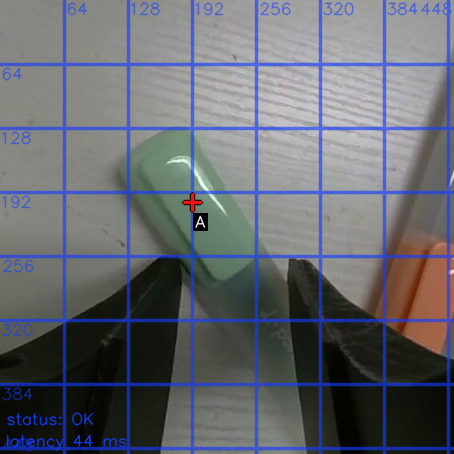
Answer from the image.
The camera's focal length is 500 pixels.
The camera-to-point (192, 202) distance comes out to five inches.
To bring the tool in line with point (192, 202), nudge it left.
